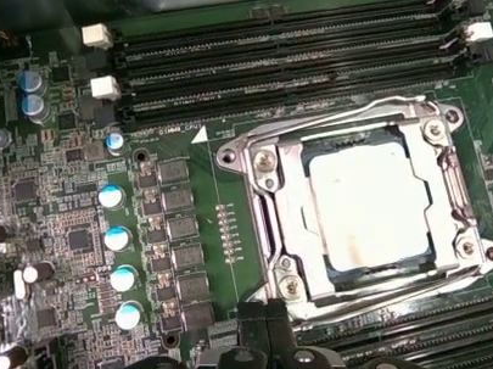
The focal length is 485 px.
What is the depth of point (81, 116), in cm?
18.2
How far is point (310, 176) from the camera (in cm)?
18.1
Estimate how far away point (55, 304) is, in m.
0.167
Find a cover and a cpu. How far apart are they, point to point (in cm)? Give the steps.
Cover: at (269, 187), depth ≈ 18.1 cm
Cpu: at (367, 201), depth ≈ 17.9 cm
Difference across the image ≈ 3.6 cm
Depth difference = 18.1 - 17.9 = 0.2 cm
Total distance = √(difference across the image² + depth difference²) = √(3.6² + 0.2²) = 3.6 cm
